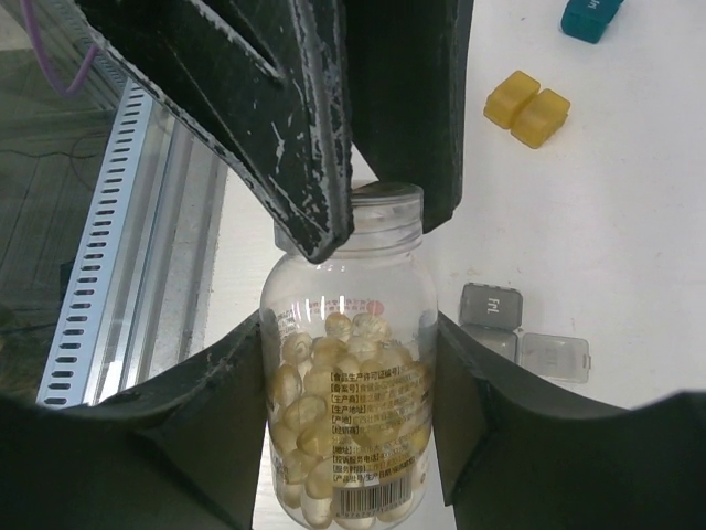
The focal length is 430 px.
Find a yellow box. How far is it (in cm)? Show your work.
Pixel: (519, 88)
Endpoints: (497, 87), (523, 107)
Size in pixels = sqrt((523 - 497)**2 + (107 - 87)**2) = 33 px
Real size ~ 2.8 cm
Depth = focal length * real size / size in pixels = 430 * 2.8 / 33 = 36.5 cm
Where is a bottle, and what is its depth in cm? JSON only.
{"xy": [349, 320], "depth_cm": 10.4}
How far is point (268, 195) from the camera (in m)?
0.097
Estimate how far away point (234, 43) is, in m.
0.088
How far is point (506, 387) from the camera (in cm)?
8.2
